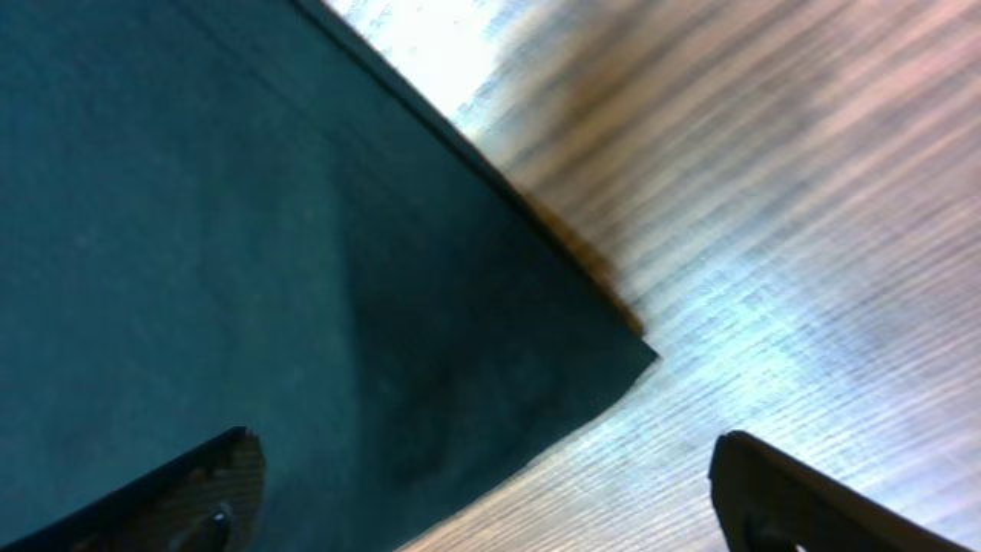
(1) what correction lines the end effector up with the dark fabric seen at (284, 273)? horizontal and vertical
Solution: left: 0.057 metres, up: 0.013 metres
(2) What's the depth of the dark fabric seen at (284, 273) in this frame?
Solution: 0.141 metres
